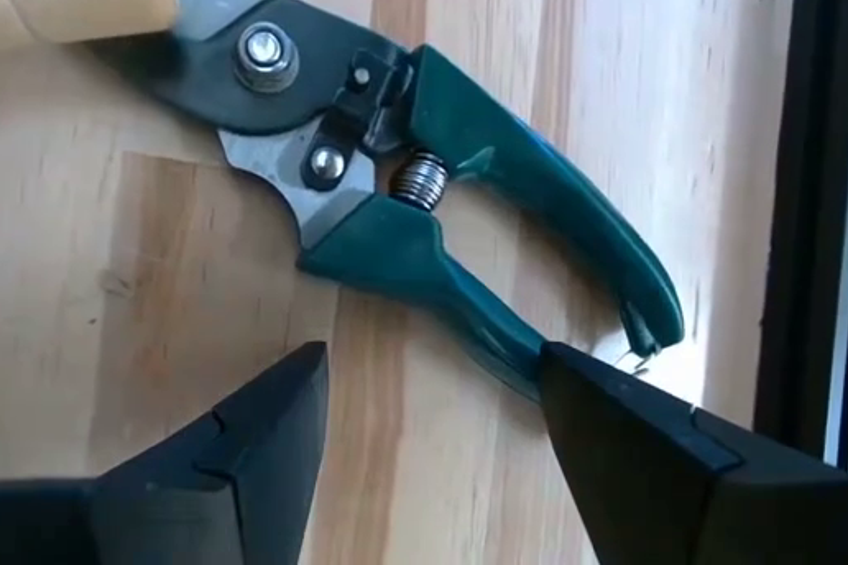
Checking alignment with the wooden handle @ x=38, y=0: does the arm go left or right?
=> That's left.
